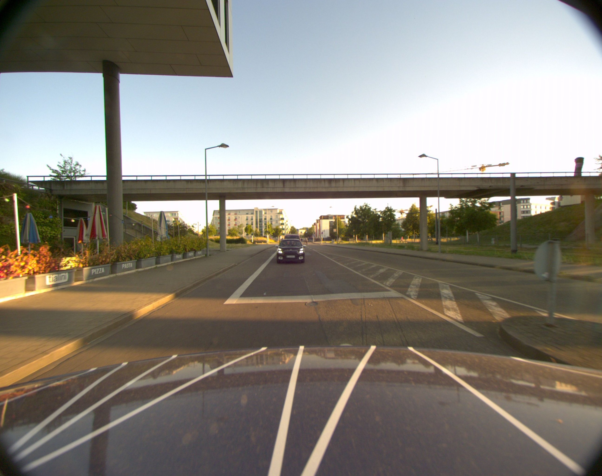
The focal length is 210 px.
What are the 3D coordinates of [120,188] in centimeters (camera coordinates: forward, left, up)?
(1108, 951, 270)

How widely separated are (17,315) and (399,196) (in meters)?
24.5

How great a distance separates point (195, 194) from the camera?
1973 centimetres

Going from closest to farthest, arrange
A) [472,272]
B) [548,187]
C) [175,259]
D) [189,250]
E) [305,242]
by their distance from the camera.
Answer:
[472,272] → [175,259] → [189,250] → [548,187] → [305,242]

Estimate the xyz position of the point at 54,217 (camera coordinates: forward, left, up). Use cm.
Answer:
(1834, 2145, 200)

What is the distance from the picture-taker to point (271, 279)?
845 cm

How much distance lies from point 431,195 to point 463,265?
12.7 metres

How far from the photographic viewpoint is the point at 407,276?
868 cm

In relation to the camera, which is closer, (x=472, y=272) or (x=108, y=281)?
(x=108, y=281)

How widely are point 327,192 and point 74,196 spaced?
22.7 meters

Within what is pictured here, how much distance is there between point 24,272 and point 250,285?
5569 mm

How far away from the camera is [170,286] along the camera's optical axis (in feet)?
22.9

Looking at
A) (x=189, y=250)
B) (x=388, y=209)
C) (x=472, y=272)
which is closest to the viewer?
(x=472, y=272)

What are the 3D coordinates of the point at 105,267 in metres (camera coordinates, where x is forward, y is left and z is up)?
(7.77, 7.23, -0.99)

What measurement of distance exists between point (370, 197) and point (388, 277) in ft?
51.8

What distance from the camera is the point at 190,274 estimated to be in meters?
9.25

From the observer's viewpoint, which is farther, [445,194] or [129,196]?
[445,194]

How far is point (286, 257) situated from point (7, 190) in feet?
68.6

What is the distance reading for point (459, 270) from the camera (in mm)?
10516

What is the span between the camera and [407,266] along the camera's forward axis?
12011 mm

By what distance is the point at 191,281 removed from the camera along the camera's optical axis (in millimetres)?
7733

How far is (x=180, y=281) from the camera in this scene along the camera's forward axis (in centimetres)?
777

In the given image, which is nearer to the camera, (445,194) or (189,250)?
(189,250)
